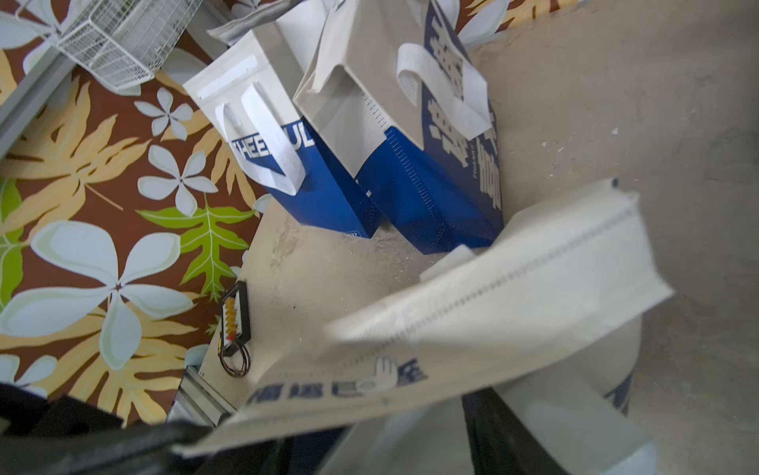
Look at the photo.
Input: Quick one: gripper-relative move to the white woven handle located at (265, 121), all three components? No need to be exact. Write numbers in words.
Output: Thirteen centimetres to the left, six centimetres up, twenty-six centimetres forward
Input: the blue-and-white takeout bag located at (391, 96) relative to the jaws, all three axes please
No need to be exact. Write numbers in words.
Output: One centimetre to the right, nine centimetres up, fourteen centimetres forward
